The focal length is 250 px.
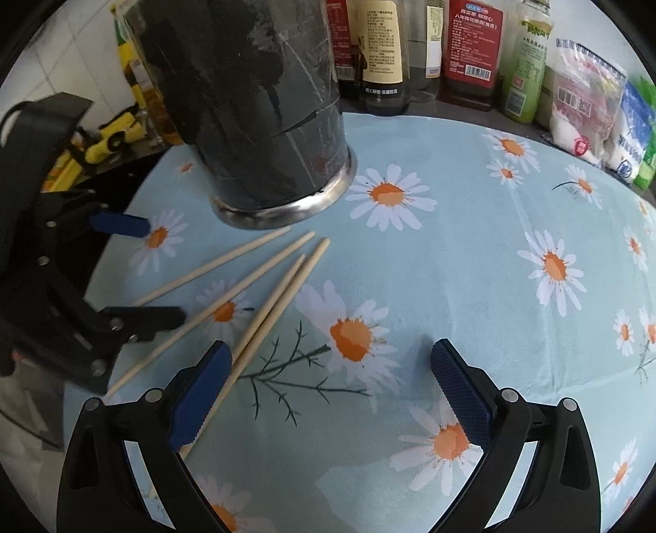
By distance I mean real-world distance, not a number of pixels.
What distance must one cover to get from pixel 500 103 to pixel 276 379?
37.7cm

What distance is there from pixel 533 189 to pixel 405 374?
0.19 meters

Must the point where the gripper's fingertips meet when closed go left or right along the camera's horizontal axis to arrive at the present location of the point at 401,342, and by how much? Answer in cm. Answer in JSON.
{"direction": "right", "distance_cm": 3.6}

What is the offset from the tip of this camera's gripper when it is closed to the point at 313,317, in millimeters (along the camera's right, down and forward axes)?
(-8, -13, 2)

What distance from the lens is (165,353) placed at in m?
0.13

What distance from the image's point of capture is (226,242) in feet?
0.53

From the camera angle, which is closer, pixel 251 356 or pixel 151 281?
pixel 251 356

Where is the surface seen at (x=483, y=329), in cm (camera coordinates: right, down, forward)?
(8.4, 3.0, 11.5)

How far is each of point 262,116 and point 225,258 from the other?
9.3cm

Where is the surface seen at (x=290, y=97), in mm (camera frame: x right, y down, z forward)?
(-17, -83, 98)

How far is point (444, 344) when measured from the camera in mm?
101

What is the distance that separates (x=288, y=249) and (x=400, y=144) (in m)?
0.13

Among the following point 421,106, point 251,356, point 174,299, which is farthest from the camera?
point 421,106

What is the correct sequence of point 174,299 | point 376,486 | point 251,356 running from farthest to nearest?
point 174,299
point 251,356
point 376,486

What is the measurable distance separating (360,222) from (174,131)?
0.26 metres

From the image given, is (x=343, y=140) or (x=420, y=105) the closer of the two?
(x=343, y=140)

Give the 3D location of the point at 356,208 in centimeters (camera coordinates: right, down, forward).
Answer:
(1.9, -4.2, 16.1)

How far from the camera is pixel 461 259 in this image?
13.5cm

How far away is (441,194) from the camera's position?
0.523 ft

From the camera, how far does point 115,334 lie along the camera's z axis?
86 millimetres

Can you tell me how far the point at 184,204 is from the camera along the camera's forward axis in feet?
0.62

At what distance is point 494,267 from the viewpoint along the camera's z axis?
130 mm

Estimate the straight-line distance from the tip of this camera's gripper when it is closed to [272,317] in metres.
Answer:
0.03

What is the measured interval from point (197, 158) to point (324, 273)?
0.11 m

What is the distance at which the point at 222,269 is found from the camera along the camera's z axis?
5.99 inches

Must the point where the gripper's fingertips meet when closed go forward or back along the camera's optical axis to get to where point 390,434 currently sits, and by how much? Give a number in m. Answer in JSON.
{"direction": "back", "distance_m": 0.031}

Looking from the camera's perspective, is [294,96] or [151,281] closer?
[294,96]
